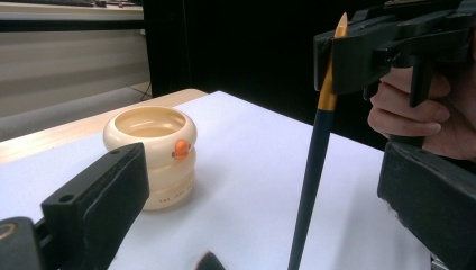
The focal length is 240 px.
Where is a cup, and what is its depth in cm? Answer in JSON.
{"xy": [157, 126], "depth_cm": 30.8}
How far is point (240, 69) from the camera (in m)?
1.238
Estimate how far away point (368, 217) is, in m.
0.322
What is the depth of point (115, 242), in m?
0.069
